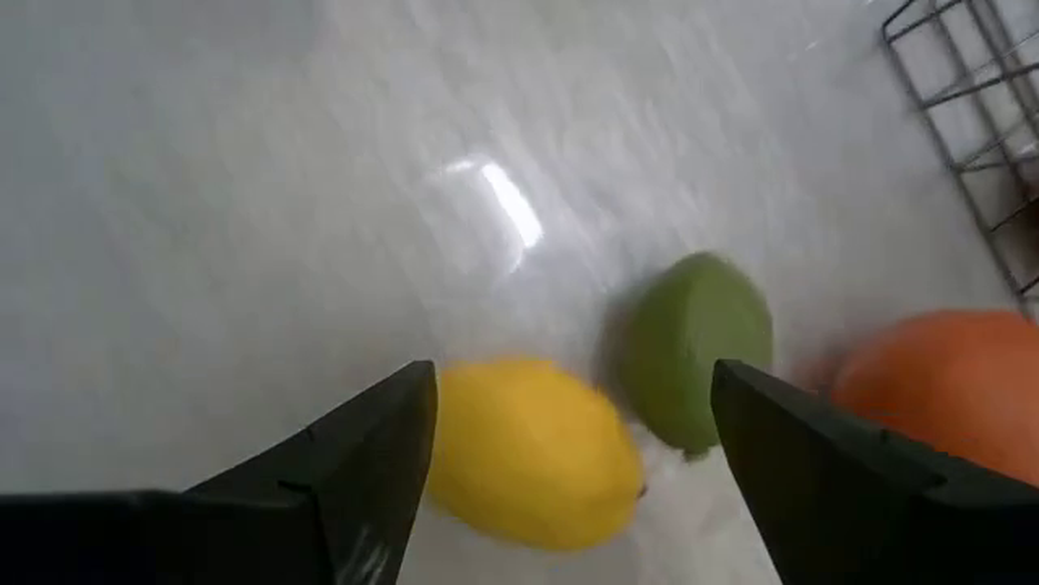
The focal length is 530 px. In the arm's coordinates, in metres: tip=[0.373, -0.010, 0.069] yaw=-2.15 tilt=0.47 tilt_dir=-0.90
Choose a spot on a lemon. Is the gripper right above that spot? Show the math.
Lemon: at (528, 450)
Spot straight below the gripper: (539, 372)
Error right in the image ≈ -0.005 m
Error up in the image ≈ -0.020 m
Image right, in the arm's axes = (cos(yaw), sin(yaw)) = (cos(-2.15), sin(-2.15)) = (-0.547, -0.837)
Image up, in the arm's axes = (-sin(yaw), cos(yaw)) = (0.837, -0.547)
Move = error right · image right + error up · image up = -0.005 · (-0.547, -0.837) + (-0.020) · (0.837, -0.547) = (-0.014, 0.015) m
Target = tip + move = (0.373, -0.010) + (-0.014, 0.015) = (0.359, 0.005) m
Distance to move = √((-0.014)² + 0.015²) = 0.021 m
Lined up (within 0.02 m)? 0.021 ≥ 0.02, so no
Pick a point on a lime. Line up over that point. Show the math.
Lime: at (698, 372)
Spot straight below the gripper: (539, 372)
Error right in the image ≈ 0.047 m
Error up in the image ≈ 0.000 m
Image right, in the arm's axes = (cos(yaw), sin(yaw)) = (cos(-2.15), sin(-2.15)) = (-0.547, -0.837)
Image up, in the arm's axes = (-sin(yaw), cos(yaw)) = (0.837, -0.547)
Move = error right · image right + error up · image up = 0.047 · (-0.547, -0.837) + 0.000 · (0.837, -0.547) = (-0.026, -0.039) m
Target = tip + move = (0.373, -0.010) + (-0.026, -0.039) = (0.347, -0.049) m
Distance to move = √((-0.026)² + (-0.039)²) = 0.047 m
Lined up before the move (within 0.02 m)? 0.047 ≥ 0.02, so no
